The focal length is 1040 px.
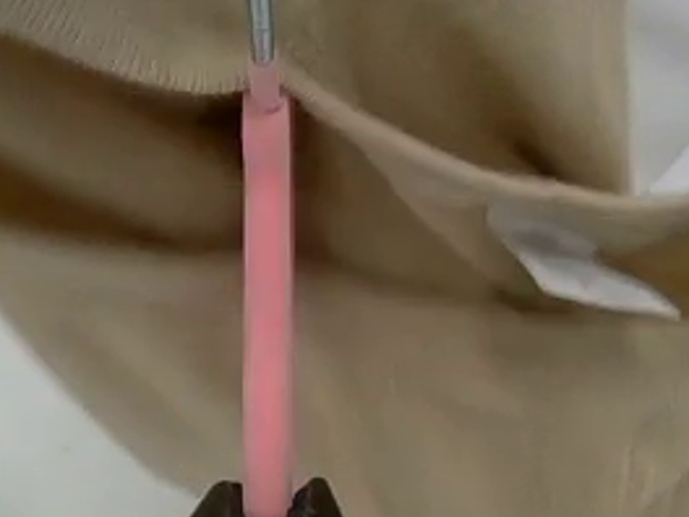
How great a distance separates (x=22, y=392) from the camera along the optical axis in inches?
20.66

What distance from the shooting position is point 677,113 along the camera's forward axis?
1.518ft

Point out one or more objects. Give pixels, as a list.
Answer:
- t-shirt [515,338]

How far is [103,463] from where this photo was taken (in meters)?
0.485

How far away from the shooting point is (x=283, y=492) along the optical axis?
12.5cm

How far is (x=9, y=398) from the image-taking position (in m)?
0.527
